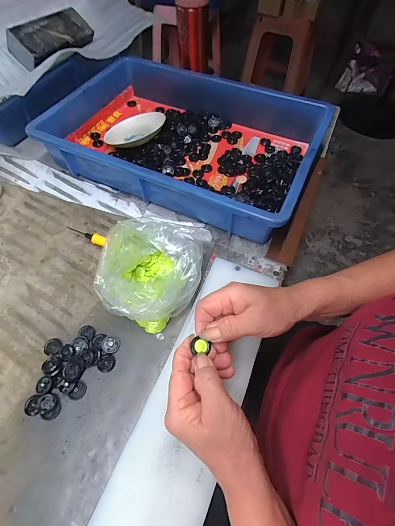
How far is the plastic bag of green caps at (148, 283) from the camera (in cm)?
35.3
